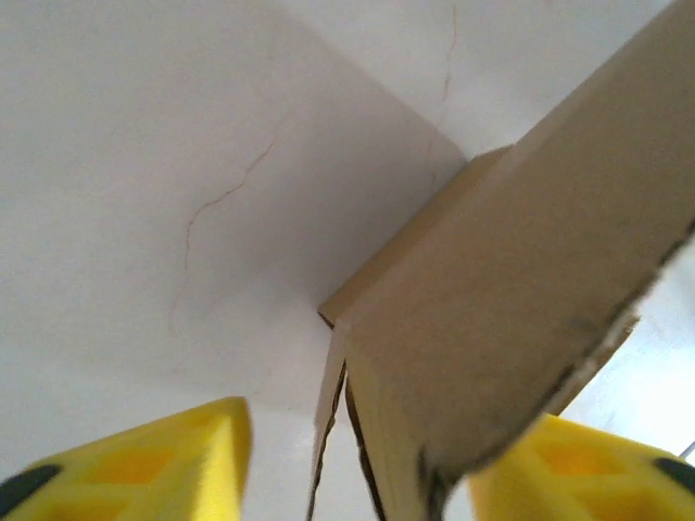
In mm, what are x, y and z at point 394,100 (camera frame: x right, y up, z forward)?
(30, 102, 273)

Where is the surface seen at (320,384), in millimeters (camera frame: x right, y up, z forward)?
(-18, -82, 281)

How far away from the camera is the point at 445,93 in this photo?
28.4cm

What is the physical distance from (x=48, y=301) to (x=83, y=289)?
1.8cm

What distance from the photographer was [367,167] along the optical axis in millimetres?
273

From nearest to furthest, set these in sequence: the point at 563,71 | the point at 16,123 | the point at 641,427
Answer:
the point at 16,123, the point at 563,71, the point at 641,427

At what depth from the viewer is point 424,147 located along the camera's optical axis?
28.4cm

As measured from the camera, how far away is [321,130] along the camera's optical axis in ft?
0.859

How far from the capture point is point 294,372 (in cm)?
27.5

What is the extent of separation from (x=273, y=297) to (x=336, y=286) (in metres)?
0.041

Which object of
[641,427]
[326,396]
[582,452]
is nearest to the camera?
[582,452]

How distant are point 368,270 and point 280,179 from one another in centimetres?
7.8

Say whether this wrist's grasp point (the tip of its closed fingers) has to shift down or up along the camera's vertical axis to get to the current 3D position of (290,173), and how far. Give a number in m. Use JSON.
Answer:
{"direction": "up", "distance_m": 0.087}

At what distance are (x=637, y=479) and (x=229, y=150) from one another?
0.776 ft

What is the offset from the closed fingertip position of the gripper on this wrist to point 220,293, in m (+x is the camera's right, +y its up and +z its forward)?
(-0.077, 0.015, 0.161)

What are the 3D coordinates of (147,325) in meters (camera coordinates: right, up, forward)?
(-0.116, -0.038, 0.244)

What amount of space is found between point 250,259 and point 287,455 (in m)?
0.132

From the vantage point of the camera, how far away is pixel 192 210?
244 mm

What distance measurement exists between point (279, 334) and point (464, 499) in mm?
200

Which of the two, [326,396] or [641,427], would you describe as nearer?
[326,396]

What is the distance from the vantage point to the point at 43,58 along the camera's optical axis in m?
0.214

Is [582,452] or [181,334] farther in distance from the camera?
[181,334]

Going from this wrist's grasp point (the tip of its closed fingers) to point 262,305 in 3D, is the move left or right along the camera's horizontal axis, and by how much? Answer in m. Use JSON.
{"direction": "left", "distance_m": 0.054}

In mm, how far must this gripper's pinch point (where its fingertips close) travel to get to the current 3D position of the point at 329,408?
201

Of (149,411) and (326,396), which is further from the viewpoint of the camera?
(326,396)

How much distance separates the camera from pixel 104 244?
0.764 ft

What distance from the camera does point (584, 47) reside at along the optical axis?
1.026 feet
